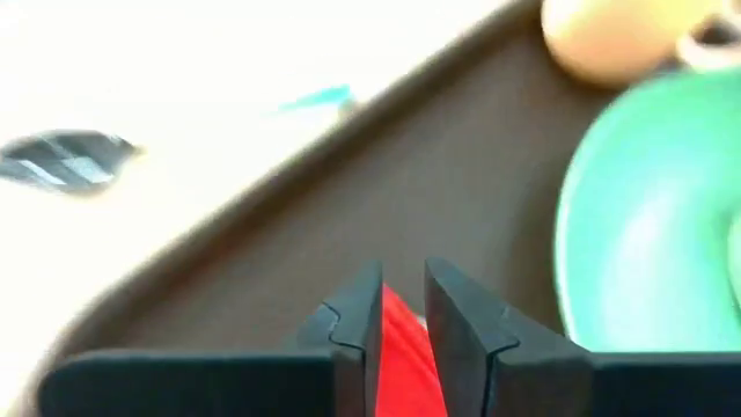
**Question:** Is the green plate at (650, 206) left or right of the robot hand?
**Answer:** right

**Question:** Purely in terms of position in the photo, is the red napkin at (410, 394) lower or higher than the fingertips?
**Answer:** lower

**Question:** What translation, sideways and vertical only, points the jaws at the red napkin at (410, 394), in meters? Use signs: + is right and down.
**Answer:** (0.008, 0.089)

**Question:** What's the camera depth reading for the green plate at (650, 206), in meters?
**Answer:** 0.218

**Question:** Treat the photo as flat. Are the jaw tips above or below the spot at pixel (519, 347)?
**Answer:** above

